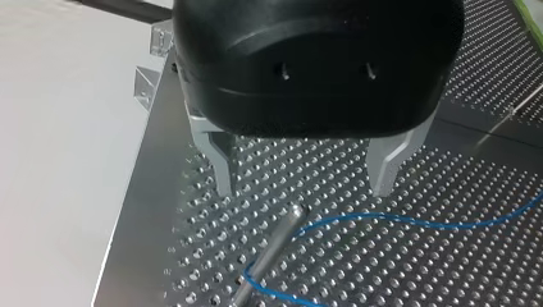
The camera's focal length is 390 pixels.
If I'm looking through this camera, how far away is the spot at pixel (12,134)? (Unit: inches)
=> 14.5
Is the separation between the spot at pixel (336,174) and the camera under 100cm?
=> yes
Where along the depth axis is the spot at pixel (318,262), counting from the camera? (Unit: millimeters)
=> 382
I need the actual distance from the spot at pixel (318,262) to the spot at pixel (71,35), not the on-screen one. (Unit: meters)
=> 0.401
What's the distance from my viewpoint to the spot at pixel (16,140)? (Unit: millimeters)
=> 367
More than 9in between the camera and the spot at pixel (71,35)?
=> yes
